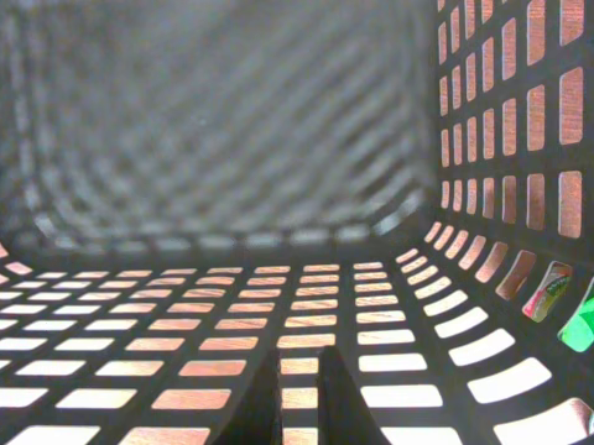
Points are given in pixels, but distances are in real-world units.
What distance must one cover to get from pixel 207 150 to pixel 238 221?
6.3cm

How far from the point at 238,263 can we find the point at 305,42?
0.181 m

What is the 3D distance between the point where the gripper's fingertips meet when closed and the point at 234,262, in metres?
0.241

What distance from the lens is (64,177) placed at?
0.339 meters

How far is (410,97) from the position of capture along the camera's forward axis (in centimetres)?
29.9

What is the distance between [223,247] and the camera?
1.082 ft

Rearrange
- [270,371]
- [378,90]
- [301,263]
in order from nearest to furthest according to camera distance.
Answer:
[270,371], [378,90], [301,263]

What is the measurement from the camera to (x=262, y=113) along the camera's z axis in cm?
31.5

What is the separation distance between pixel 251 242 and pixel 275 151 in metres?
0.076

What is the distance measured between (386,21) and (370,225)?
153 millimetres

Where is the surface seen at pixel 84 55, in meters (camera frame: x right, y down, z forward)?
(-0.172, -0.136, 0.326)

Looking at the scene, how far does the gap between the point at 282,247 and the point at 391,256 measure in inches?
3.39

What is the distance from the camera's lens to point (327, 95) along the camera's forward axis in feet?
1.010

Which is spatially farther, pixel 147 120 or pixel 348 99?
pixel 147 120

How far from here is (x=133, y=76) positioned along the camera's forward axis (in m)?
0.324

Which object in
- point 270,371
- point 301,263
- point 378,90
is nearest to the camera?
point 270,371

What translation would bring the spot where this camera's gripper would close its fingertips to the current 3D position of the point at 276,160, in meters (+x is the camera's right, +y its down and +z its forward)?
(-0.018, -0.084, 0.223)

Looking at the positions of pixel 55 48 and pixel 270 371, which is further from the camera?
pixel 55 48

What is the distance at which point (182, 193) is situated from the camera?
32.9cm

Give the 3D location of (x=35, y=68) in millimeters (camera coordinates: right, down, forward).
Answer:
(-215, -127, 331)

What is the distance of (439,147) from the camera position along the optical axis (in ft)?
0.985

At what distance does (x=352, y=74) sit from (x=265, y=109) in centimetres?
7.2

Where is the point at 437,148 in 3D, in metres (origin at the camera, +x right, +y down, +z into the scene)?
(0.107, -0.056, 0.301)

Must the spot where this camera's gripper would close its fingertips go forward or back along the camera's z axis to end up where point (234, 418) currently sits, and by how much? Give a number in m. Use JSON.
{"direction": "back", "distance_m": 0.031}

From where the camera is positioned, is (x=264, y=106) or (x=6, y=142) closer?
(x=264, y=106)

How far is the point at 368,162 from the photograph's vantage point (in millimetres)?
309

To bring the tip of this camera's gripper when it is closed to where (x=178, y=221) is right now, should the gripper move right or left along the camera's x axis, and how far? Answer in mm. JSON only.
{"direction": "left", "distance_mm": 99}
